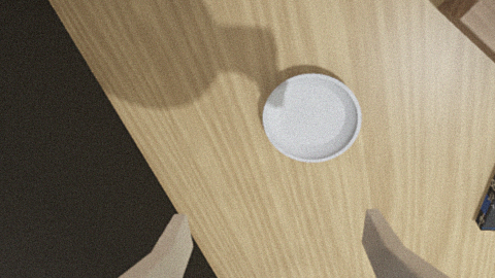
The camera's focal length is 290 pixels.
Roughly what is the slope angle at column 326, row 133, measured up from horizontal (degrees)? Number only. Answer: 0
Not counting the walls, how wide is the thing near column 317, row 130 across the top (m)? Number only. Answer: 0.070
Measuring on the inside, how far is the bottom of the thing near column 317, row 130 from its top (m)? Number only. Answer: 0.009
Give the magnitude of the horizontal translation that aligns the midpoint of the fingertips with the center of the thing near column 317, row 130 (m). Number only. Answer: 0.010
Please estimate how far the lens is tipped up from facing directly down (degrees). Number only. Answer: 34
